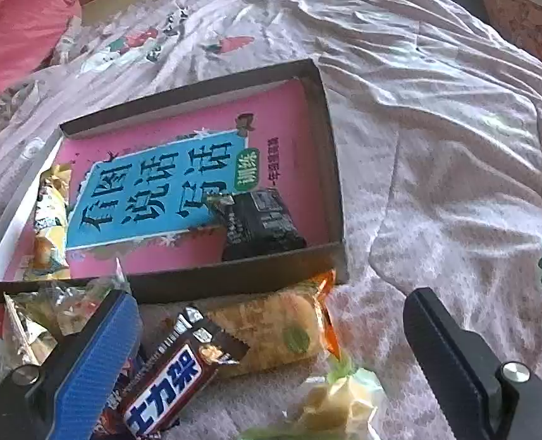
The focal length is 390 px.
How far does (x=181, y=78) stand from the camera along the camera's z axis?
484 mm

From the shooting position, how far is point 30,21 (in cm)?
76.0

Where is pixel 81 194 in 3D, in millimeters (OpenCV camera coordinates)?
(-183, -22, 344)

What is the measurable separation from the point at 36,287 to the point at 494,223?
1.010 feet

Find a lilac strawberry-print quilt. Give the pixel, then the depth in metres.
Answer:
(498, 150), 0.244 metres

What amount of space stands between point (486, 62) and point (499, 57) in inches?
0.96

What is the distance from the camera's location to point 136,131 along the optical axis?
393mm

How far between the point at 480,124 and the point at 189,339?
0.255 meters

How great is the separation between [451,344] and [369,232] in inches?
6.69

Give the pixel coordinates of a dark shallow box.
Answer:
(327,150)

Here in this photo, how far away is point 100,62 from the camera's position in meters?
0.583

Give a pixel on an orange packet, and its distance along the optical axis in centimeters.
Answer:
[277,330], 19.4 centimeters

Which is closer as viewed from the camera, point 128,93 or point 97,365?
point 97,365

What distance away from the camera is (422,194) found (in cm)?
25.8

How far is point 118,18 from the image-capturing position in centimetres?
79.6

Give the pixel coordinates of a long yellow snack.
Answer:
(49,213)

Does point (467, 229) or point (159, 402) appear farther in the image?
point (467, 229)

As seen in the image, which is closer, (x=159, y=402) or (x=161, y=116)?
(x=159, y=402)

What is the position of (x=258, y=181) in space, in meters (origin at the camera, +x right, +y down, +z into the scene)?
(-0.009, -0.029, 0.293)

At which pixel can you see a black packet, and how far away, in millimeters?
(262,226), 232 millimeters

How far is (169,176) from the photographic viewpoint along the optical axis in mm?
324

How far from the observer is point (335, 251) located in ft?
0.669

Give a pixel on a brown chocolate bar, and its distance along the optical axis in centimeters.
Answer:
[176, 371], 17.8 centimeters
